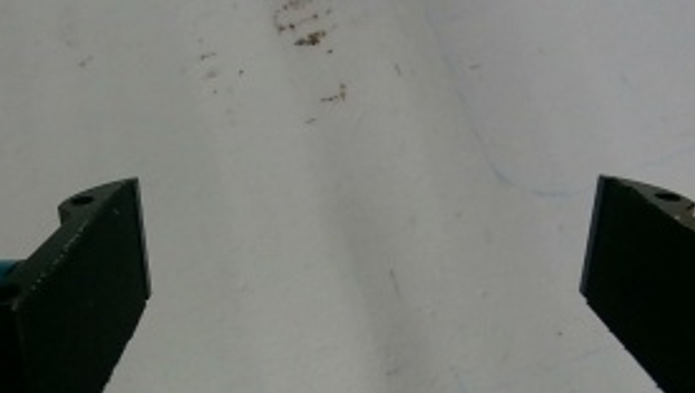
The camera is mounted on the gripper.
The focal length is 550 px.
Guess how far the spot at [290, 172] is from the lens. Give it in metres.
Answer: 0.271 m.
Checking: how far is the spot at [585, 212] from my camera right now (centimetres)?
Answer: 27.4 cm.
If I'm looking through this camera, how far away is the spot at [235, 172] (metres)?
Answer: 0.270 m.
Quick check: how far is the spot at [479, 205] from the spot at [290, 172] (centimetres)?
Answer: 9.4 cm.
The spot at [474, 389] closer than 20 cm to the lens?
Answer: No.
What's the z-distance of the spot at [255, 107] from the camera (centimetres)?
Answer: 27.5 cm.
